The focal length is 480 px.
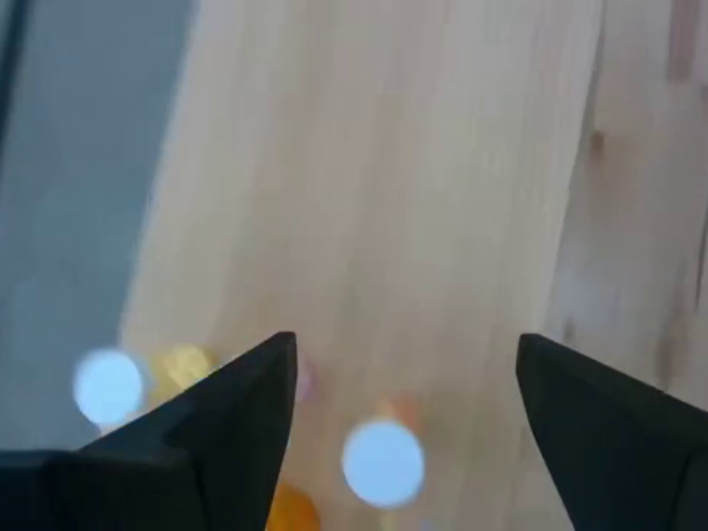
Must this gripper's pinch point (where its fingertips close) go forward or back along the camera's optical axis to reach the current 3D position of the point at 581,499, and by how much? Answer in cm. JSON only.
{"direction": "back", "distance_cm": 3.0}

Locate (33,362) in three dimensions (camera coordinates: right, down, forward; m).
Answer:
(-0.868, 0.262, 1.301)

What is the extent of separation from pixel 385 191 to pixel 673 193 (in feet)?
0.802

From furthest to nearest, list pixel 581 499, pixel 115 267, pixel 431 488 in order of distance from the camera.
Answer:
pixel 115 267 > pixel 431 488 > pixel 581 499

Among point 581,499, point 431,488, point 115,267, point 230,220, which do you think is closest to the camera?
point 581,499

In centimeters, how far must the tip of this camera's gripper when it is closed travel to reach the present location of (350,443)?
6.1

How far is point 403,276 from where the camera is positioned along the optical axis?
0.217 metres

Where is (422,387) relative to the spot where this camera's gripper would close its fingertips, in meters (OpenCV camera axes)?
(0.018, 0.034, 0.102)

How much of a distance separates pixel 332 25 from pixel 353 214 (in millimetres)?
93

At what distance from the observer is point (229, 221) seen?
23.1 centimetres

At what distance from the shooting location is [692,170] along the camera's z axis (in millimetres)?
335

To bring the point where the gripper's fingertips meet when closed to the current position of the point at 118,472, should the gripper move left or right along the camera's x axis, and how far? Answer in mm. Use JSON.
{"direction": "left", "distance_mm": 34}

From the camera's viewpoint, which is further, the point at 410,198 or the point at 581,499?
the point at 410,198

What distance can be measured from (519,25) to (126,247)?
126.4 cm

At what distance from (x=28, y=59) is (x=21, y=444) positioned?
1067mm

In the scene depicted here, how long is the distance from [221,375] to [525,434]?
0.164 meters

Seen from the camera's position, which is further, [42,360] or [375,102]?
[42,360]

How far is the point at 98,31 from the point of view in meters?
1.339

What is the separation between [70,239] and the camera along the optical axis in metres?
1.302

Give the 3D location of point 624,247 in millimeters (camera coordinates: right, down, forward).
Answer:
(195, -13, 338)

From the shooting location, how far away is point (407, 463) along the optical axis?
151mm

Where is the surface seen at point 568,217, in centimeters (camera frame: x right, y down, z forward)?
(15.7, -3.5, 34.6)

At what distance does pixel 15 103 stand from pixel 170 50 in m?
0.480

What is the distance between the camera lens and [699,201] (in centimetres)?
33.3

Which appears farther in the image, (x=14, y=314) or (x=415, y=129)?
(x=14, y=314)

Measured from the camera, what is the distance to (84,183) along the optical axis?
4.289 ft

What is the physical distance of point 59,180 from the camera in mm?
1319
